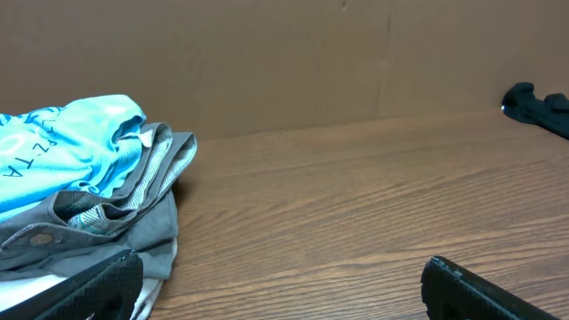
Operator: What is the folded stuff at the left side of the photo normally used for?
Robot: It looks like clothing, which is normally used for wearing.
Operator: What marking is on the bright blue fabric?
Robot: Dark lettering
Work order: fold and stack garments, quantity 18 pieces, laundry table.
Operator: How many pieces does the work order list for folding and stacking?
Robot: The work order lists 18 pieces.
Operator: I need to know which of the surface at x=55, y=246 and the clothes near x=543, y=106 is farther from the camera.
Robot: The clothes near x=543, y=106.
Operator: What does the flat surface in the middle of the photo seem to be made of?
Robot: It seems to be made of wood or a wood-look material.
